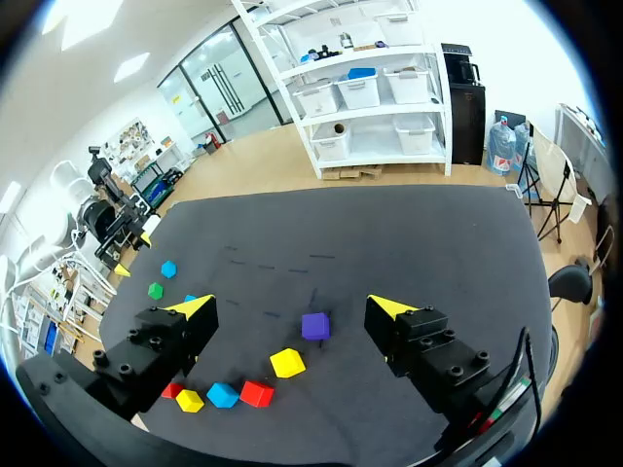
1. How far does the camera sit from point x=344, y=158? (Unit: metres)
about 1.6 metres
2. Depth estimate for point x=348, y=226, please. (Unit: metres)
about 0.4 metres
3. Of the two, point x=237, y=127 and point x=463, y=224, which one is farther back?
point x=237, y=127
